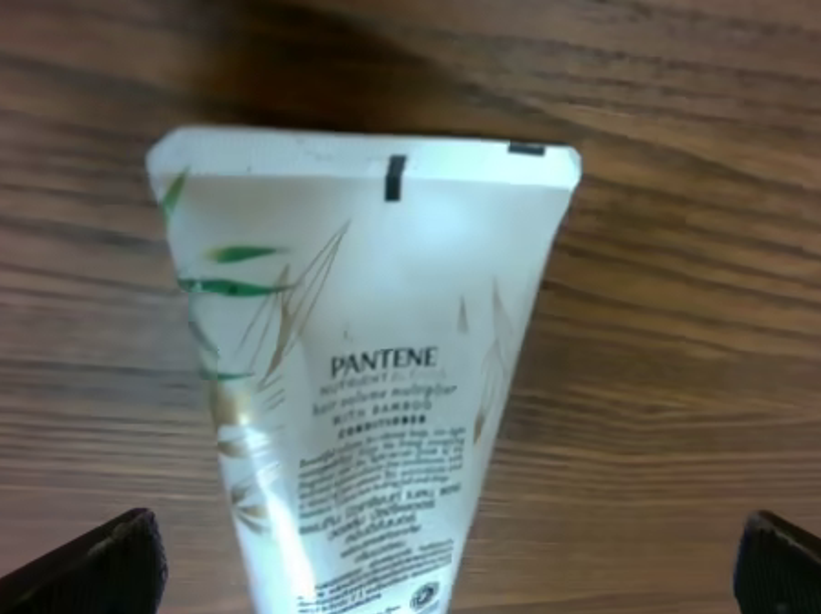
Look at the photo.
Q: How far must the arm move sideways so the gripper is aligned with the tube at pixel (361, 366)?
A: left 0.6 inches
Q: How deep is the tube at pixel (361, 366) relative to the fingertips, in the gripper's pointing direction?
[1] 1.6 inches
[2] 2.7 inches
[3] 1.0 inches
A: 3
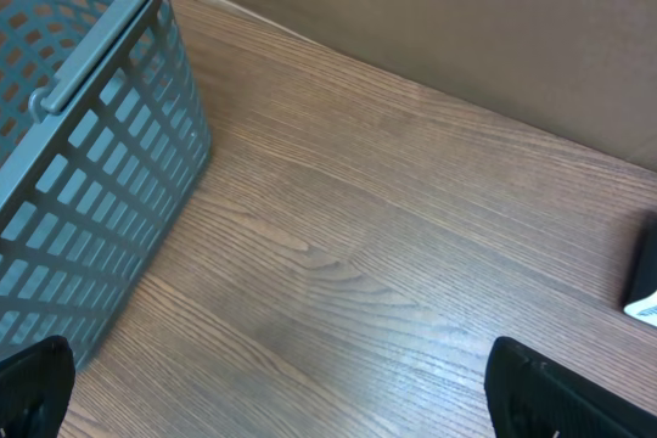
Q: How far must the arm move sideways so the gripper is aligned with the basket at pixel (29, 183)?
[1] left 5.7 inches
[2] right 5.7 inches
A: 1
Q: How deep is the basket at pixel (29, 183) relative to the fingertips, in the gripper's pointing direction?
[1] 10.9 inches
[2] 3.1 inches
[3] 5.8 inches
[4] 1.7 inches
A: 3
